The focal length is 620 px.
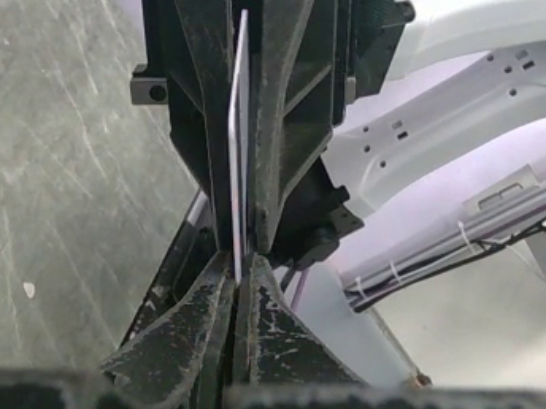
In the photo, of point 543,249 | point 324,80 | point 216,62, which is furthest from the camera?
point 543,249

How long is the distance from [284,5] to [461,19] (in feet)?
0.692

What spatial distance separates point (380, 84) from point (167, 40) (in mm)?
178

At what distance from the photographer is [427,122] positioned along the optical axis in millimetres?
477

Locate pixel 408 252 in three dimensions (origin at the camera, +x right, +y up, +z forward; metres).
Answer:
(0.191, -0.068, 0.879)

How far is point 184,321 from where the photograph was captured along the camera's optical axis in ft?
0.326

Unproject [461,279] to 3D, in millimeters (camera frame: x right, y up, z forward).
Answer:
(318, -127, 1055)

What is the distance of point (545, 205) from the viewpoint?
822 mm

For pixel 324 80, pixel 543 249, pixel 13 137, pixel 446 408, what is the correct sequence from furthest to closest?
1. pixel 543 249
2. pixel 13 137
3. pixel 324 80
4. pixel 446 408

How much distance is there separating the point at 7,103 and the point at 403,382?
711 mm

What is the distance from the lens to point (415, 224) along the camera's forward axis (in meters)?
0.891

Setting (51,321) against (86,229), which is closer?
(51,321)

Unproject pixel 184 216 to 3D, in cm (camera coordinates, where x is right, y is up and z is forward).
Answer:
(-8.4, -1.1, 59.1)

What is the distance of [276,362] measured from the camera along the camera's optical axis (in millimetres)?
82

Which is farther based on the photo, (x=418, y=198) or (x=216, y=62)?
(x=418, y=198)

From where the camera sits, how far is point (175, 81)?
20.5cm

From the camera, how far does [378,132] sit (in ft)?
1.622

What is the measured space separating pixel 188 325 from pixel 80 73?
50.3 centimetres

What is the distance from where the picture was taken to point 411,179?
0.495 m

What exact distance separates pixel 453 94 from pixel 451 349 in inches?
28.98

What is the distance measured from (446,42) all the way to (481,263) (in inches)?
29.90

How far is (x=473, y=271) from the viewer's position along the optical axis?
1.048 m
